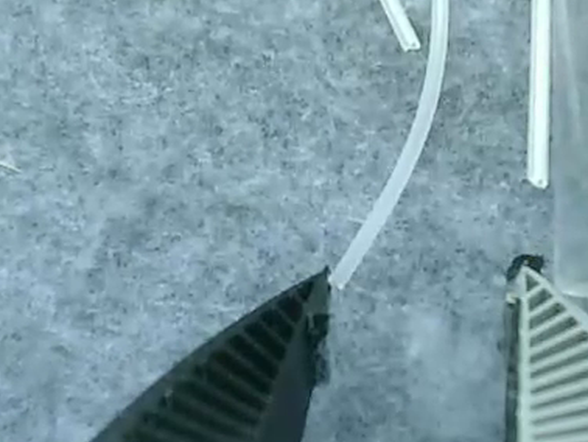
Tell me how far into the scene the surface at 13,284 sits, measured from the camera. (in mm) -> I'd say 146 millimeters.
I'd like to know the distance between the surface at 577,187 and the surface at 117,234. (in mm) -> It comes to 89 millimeters.
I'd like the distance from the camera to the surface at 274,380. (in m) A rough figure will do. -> Estimated at 0.10 meters.
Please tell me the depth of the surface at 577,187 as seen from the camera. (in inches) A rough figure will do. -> The camera is 5 inches from the surface at 577,187.
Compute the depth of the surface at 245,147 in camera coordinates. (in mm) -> Around 138 millimeters.
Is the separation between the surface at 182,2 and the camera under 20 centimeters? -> yes
